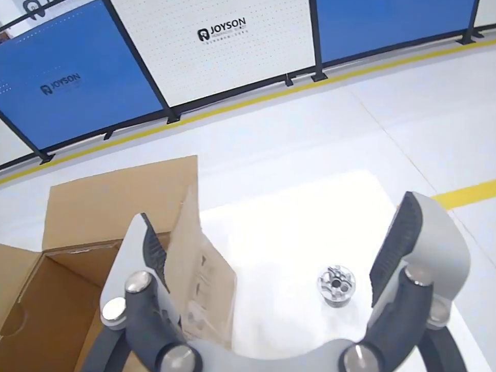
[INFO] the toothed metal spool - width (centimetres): 5.4
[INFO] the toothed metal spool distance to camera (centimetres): 38.0
